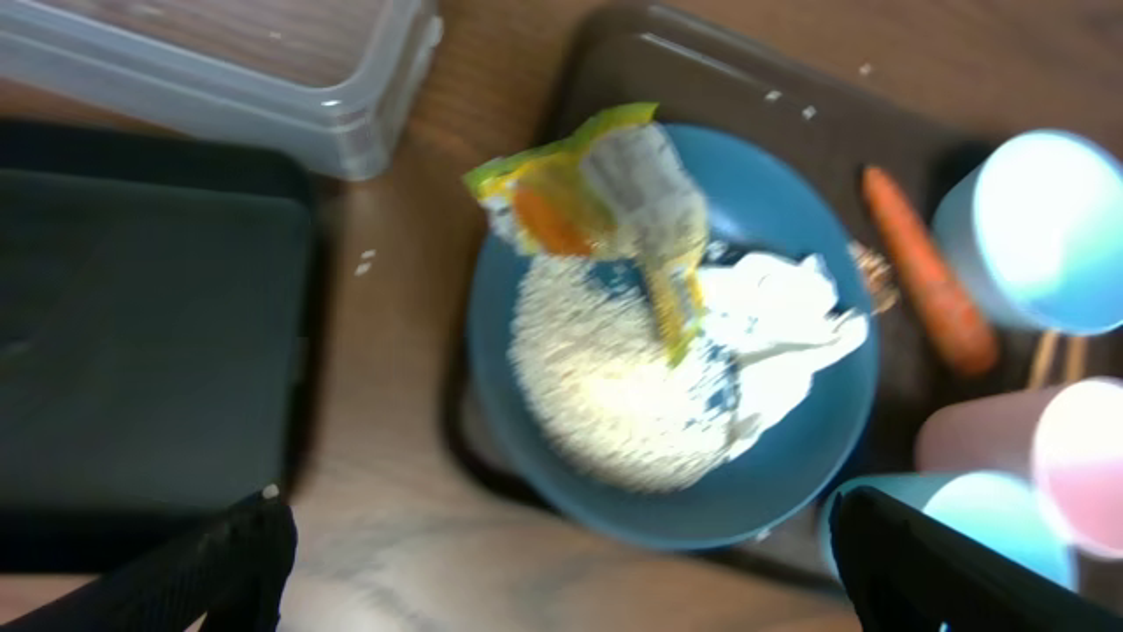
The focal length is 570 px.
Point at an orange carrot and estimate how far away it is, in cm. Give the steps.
Position in the image: (960, 332)
Edge pixels: (861, 181), (985, 371)
Size in pixels = sqrt((985 - 861)**2 + (371 - 181)**2) = 227 px
True size ~ 13.1 cm
Depth = focal length * true size / size in pixels = 570 * 13.1 / 227 = 32.9 cm
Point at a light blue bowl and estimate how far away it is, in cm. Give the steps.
Position in the image: (1027, 225)
Edge pixels: (1028, 132), (1028, 327)
Size in pixels = 327 - 132 = 195 px
True size ~ 11.5 cm
Depth = focal length * true size / size in pixels = 570 * 11.5 / 195 = 33.6 cm
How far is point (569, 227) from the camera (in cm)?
24.6
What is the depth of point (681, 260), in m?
0.28
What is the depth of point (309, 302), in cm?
29.0
